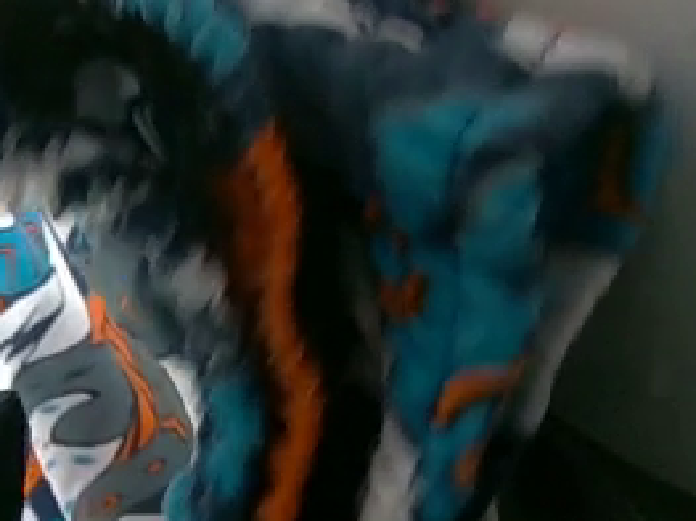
From the viewpoint of this photo, the spot at (215, 398) is eleven centimetres away.
Between the spot at (684, 371) and the spot at (435, 204), the one that comes first in depth is the spot at (435, 204).
From where the picture was taken, the spot at (27, 173) is about eleven centimetres away.
The spot at (348, 395) is at a depth of eleven centimetres.
The 3D distance between the spot at (242, 154) and the spot at (348, 395) comes to three centimetres.
Seen from the camera, the spot at (271, 281) lies at a depth of ten centimetres.
Between the spot at (271, 281) and the spot at (684, 371), the distance is five centimetres.
